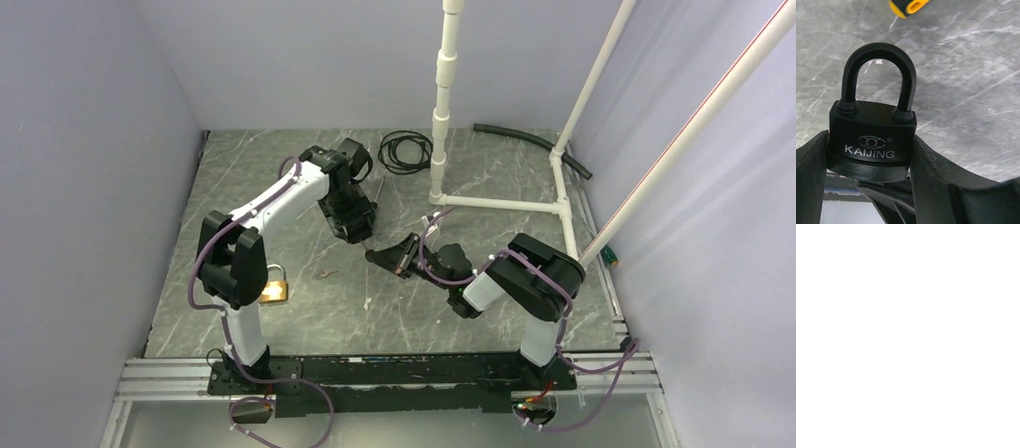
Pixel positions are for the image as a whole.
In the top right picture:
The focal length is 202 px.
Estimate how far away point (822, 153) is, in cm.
11.6
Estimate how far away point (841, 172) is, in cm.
13.0
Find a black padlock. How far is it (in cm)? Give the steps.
Location: (872, 133)
Opposite edges: (869, 181), (877, 42)
Apparent span = sqrt((877 - 869)^2 + (181 - 42)^2) = 139 px
True span ≈ 8.6 cm
Distance from the camera = focal length * true span / apparent span = 202 * 8.6 / 139 = 12.5 cm
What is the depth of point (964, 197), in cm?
5.0
